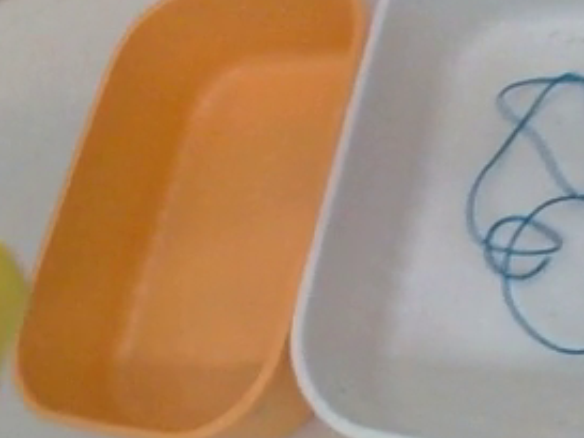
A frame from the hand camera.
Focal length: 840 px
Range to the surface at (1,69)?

approx. 668 mm

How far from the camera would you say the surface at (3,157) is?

approx. 620 mm

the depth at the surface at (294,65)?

approx. 496 mm

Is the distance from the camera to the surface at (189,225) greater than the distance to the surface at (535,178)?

yes

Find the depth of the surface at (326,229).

approx. 360 mm

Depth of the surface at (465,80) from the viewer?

approx. 431 mm

